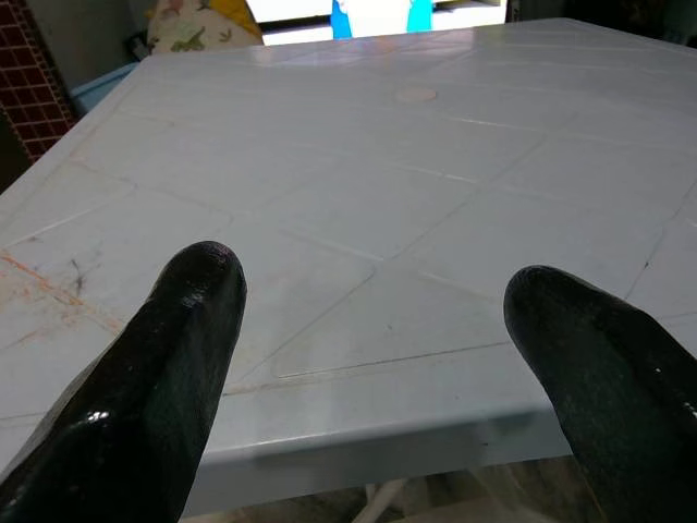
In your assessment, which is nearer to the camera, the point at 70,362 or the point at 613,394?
the point at 613,394

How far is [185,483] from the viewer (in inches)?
2.85

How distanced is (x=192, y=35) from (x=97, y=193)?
112.1 cm

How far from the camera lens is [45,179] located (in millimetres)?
396

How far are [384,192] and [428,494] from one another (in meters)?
0.752

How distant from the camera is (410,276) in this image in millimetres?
244

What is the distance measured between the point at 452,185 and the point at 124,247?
0.230 meters

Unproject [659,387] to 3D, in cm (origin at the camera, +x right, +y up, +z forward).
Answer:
(4.4, -1.8, 6.3)

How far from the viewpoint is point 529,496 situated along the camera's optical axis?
0.845 m

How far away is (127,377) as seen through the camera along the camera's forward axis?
60mm

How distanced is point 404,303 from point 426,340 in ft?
0.089

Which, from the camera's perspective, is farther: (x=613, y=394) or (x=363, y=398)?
(x=363, y=398)

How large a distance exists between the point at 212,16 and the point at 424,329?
1.391 meters

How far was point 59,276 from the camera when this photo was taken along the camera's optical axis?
0.276 m

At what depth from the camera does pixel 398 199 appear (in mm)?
310

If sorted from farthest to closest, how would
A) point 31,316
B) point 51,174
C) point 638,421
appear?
point 51,174 > point 31,316 > point 638,421

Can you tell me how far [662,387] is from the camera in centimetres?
6.3

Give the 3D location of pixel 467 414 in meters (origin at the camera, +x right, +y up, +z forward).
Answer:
(0.046, -0.060, 0.175)

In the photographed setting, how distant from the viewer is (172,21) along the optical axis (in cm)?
127.7

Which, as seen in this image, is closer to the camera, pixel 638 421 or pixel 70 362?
pixel 638 421

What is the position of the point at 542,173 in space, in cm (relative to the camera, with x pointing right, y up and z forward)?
(14.1, 6.6, 32.3)

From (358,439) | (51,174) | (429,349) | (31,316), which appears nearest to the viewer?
(358,439)

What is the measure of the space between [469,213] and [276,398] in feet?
0.571
